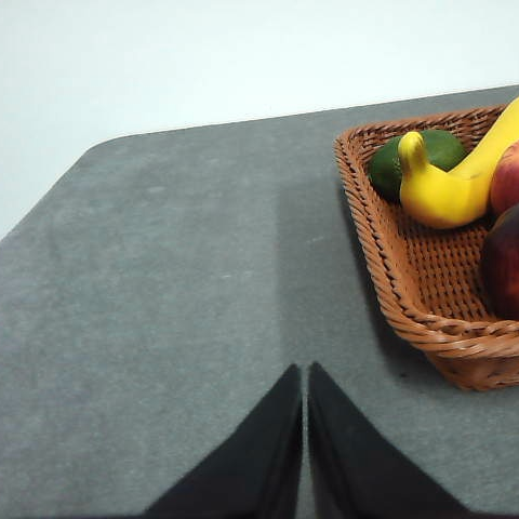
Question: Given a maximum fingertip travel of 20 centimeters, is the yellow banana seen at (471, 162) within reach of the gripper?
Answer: Nope.

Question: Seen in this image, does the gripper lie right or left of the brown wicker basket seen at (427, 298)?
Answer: Left.

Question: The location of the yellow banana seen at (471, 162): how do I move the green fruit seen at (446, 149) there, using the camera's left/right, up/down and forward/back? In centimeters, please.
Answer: Right by 1.2 centimeters, down by 1.5 centimeters, back by 2.5 centimeters.

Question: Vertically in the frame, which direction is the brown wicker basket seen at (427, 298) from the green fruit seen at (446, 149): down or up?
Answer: Down.

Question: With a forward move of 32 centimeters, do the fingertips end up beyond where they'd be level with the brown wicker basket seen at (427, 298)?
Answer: Yep.

